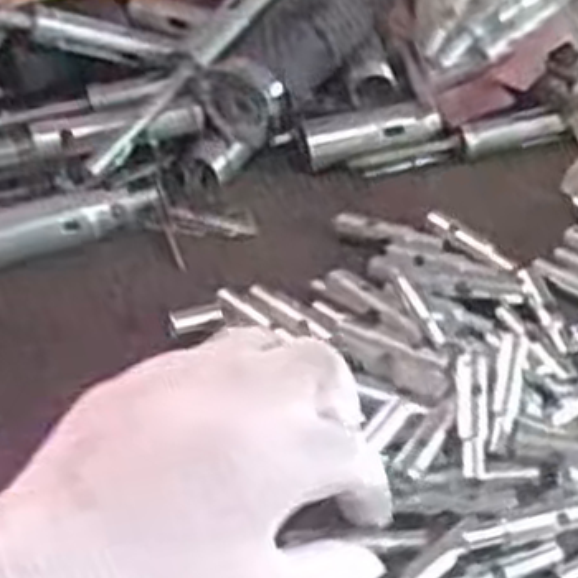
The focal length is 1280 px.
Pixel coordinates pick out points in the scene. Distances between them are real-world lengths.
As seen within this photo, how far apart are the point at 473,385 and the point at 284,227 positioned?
0.519 feet

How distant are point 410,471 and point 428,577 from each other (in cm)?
4.1

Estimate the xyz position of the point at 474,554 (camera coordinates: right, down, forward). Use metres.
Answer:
(0.066, 0.094, 0.453)

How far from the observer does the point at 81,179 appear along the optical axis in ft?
2.009

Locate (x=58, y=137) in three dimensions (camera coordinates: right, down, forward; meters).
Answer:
(-0.108, -0.071, 0.614)

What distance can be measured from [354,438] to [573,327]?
14.3 centimetres

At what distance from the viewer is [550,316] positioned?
0.544 metres

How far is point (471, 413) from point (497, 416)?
1.0 centimetres

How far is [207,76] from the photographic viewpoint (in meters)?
0.602

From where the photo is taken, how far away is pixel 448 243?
0.580m

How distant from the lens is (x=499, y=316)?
21.44 inches

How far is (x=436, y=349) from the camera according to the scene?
0.512 metres

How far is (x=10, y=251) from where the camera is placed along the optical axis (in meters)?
0.602

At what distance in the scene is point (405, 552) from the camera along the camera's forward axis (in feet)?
1.507

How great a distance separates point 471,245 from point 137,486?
23.2 cm

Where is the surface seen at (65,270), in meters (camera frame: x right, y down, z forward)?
(-0.103, -0.009, 0.605)

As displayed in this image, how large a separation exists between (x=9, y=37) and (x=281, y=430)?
30.7cm

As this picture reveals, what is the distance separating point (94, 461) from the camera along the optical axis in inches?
16.34
